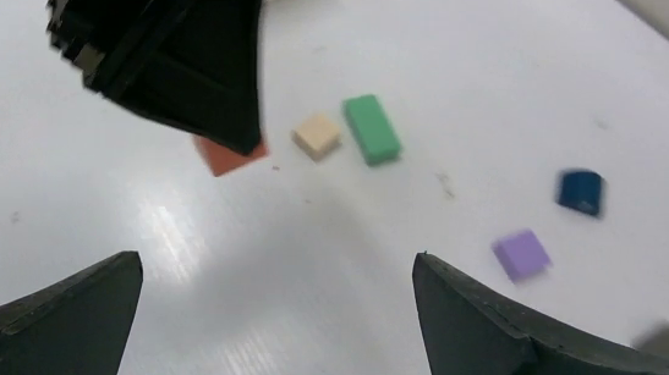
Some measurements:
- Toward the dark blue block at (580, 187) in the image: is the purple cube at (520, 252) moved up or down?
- Up.
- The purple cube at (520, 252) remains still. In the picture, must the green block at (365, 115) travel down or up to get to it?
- Down.
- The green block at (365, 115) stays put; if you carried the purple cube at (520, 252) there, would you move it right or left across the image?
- Left.
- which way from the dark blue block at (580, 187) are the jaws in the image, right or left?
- Left.
